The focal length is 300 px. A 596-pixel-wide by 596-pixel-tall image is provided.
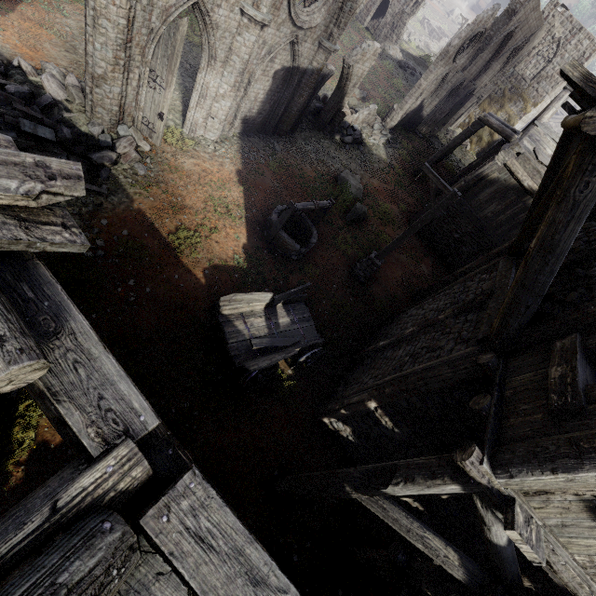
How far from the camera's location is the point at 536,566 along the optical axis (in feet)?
21.0

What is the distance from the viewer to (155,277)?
8.30 meters

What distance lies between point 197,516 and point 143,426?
65cm

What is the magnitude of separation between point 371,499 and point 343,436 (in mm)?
3372

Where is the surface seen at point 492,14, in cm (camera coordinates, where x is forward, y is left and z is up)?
(1756, -1144, 1671)

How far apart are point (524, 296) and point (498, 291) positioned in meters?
2.57

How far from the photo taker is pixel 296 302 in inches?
372

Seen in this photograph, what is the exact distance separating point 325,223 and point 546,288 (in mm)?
9675

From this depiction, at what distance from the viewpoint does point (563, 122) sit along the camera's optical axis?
20.4 feet

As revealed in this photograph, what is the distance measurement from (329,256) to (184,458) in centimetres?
1073

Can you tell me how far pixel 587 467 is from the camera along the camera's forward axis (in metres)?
2.85

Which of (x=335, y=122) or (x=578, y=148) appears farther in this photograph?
(x=335, y=122)

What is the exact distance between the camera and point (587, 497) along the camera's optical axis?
9.88 ft

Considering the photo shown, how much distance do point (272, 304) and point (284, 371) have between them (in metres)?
2.07

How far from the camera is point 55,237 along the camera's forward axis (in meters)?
2.02

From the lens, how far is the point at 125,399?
194 centimetres

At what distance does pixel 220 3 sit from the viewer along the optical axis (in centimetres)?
845

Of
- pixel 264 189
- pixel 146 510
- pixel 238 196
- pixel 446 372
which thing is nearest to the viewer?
pixel 146 510

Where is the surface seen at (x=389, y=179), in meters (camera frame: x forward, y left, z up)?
(18.12, -5.58, 7.22)

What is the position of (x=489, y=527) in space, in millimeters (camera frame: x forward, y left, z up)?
(4004, -2571, -3084)

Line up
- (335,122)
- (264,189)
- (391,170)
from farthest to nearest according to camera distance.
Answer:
(391,170) → (335,122) → (264,189)

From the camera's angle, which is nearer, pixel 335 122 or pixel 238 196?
pixel 238 196

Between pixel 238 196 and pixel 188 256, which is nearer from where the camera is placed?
pixel 188 256
